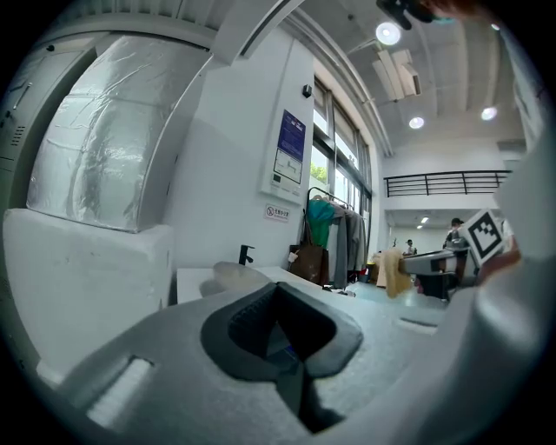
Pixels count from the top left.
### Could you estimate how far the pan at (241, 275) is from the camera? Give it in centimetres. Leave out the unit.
70

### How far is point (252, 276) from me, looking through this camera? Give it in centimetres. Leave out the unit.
70

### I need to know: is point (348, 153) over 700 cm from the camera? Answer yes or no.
No

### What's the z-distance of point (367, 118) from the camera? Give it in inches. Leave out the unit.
121

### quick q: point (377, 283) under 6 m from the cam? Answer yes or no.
Yes

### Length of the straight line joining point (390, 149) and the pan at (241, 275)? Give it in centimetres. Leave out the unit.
670

